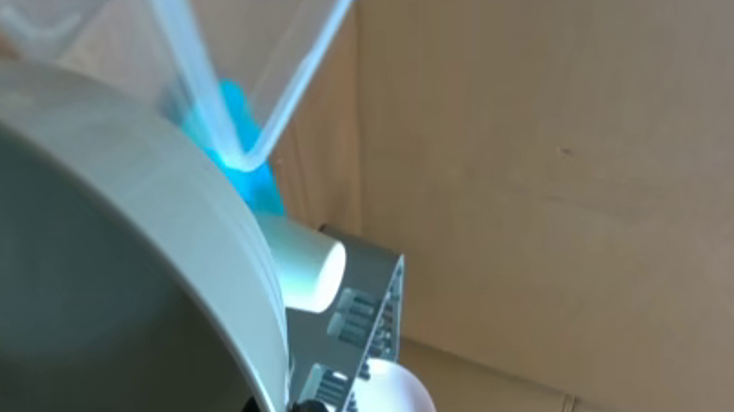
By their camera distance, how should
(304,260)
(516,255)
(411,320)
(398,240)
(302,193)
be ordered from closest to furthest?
1. (304,260)
2. (302,193)
3. (516,255)
4. (398,240)
5. (411,320)

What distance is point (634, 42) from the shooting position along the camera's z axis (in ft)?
1.826

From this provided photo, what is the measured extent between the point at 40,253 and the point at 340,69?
52.9 cm

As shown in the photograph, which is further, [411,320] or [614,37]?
[411,320]

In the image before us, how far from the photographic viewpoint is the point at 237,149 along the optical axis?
7.92 inches

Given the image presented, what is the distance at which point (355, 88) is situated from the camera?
0.704 meters

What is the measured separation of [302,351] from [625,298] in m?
0.504

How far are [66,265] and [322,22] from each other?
167 mm

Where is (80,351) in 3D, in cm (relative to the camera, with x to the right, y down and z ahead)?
(-6.8, 3.5, 13.3)

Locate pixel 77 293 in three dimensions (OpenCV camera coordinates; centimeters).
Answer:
(-6.7, 2.0, 12.8)

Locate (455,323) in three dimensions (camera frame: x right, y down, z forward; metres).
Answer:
(0.166, 0.229, 1.174)

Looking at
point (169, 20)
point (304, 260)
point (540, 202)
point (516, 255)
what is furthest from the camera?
point (516, 255)

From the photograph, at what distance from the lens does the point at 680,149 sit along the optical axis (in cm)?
64.3

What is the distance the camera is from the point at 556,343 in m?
1.100

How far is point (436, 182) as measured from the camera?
0.819m

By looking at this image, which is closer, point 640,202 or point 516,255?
point 640,202

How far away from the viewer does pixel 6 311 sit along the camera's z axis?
129mm

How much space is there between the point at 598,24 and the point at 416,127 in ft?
0.814

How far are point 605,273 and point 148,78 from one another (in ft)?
2.414

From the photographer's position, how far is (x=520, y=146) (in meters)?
0.711

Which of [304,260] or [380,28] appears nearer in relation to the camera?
[304,260]

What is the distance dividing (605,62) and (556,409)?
893 millimetres

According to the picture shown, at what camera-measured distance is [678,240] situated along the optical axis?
29.85 inches
